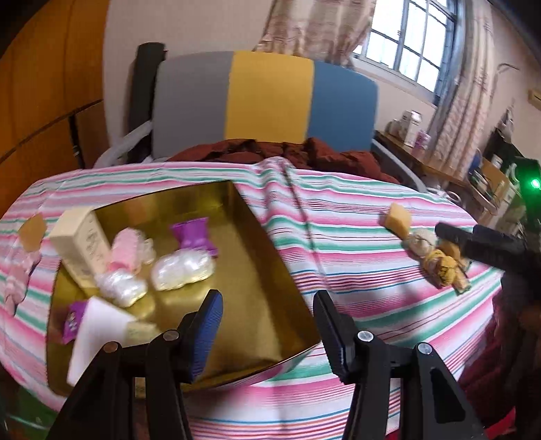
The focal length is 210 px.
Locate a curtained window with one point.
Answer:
(411, 39)

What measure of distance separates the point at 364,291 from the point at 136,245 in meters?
0.315

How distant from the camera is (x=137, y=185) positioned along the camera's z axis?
397 millimetres

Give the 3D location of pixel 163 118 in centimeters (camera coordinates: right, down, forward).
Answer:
(-50.5, -49.9, 85.7)

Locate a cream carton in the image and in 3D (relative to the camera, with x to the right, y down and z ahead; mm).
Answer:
(83, 244), at (-209, 22, 170)

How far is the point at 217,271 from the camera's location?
26.1cm

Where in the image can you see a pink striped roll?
(17,283)

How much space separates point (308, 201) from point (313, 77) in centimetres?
78.3

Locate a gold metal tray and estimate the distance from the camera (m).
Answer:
(272,272), 0.247 m

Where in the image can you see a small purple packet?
(72,321)

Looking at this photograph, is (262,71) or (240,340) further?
(262,71)

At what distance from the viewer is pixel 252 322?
21.3 centimetres

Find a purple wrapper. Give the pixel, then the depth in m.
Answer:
(196, 236), 0.268 m

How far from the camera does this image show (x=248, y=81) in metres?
0.825

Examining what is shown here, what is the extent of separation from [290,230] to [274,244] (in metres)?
0.091

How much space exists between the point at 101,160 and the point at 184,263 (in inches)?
25.00

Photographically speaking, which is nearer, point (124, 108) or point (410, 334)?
point (410, 334)

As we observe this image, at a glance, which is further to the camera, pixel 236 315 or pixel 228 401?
pixel 236 315

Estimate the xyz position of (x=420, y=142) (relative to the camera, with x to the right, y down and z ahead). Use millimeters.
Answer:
(1014, -551, 1128)

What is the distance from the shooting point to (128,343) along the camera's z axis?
0.449 ft

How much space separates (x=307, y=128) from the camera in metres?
0.939

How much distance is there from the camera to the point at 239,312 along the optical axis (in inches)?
8.73

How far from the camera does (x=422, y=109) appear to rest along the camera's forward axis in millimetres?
1142
